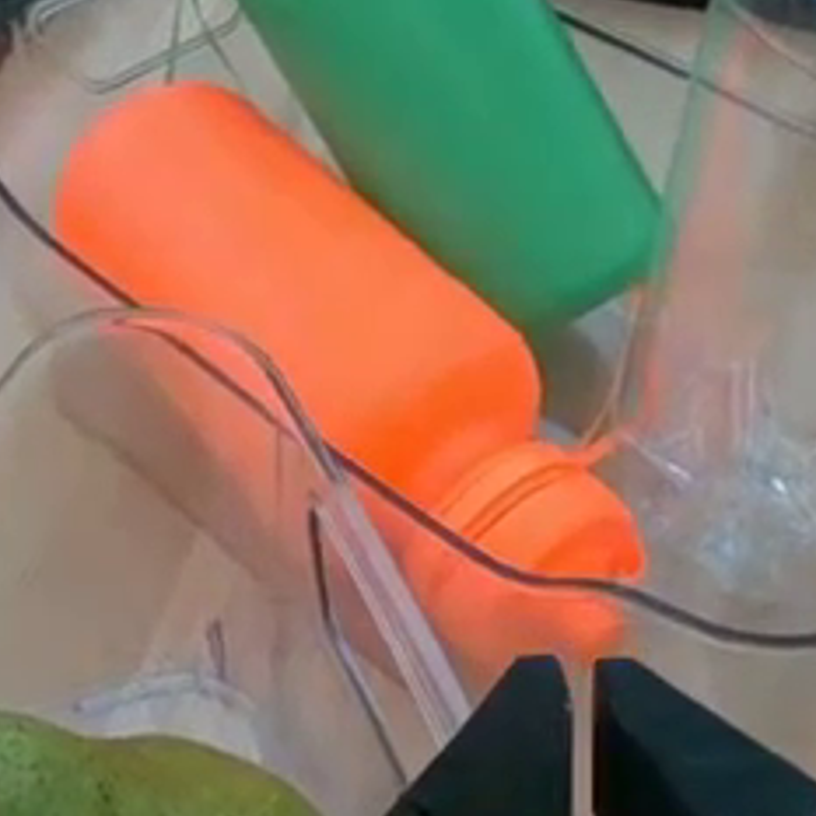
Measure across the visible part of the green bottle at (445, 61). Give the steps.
Real size: about 6.6 cm
Opposite edges: (320, 132), (546, 6)
Size in the image = sqrt((546 - 320)^2 + (132 - 6)^2) = 259 px
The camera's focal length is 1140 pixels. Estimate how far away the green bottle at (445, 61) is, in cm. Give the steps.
Distance = focal length * real size / size in the image = 1140 * 6.6 / 259 = 29.1 cm
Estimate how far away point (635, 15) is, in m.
0.492
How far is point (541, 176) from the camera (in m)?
0.284
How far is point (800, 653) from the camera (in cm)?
29.6
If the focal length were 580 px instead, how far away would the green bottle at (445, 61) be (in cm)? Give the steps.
Distance = focal length * real size / size in the image = 580 * 6.6 / 259 = 14.8 cm
